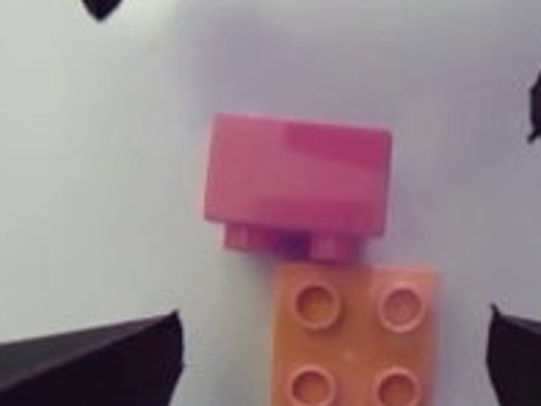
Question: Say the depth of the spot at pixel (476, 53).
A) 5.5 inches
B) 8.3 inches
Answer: A) 5.5 inches

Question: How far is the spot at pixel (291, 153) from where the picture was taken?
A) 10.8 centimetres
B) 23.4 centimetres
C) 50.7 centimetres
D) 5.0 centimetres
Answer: A) 10.8 centimetres

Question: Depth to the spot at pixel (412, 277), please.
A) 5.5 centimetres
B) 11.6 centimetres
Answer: B) 11.6 centimetres

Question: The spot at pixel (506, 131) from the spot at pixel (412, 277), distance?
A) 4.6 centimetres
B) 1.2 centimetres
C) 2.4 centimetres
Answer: A) 4.6 centimetres

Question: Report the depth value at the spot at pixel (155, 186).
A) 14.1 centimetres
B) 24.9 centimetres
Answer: A) 14.1 centimetres

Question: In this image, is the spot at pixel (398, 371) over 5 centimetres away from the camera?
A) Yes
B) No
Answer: A) Yes

